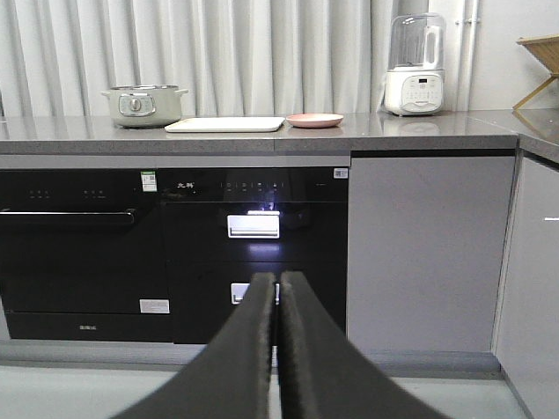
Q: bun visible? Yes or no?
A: No
Q: distance from camera to the spot at pixel (488, 30)?
A: 1.71 metres
Q: Distance of the pink plate at (314, 120) from the lens?
A: 1.52 metres
Q: What is the distance between the camera and the spot at pixel (43, 111)?
A: 1.98 metres
Q: Point to the white blender.
A: (416, 69)
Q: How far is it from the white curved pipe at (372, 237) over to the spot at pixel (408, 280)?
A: Not in this picture
